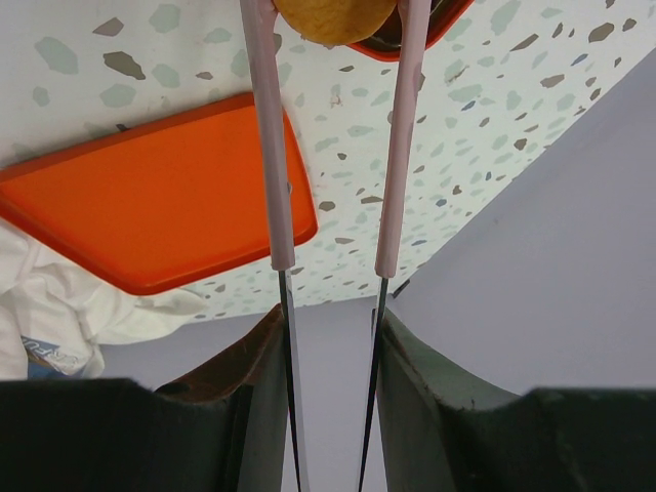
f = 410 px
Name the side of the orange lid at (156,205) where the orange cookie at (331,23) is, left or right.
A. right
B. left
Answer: A
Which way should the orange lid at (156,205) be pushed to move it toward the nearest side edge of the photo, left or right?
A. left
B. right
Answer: A
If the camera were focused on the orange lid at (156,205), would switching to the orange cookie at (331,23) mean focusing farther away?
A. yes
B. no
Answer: B
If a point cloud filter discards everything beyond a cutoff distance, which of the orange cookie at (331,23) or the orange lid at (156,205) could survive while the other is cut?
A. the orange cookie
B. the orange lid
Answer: A
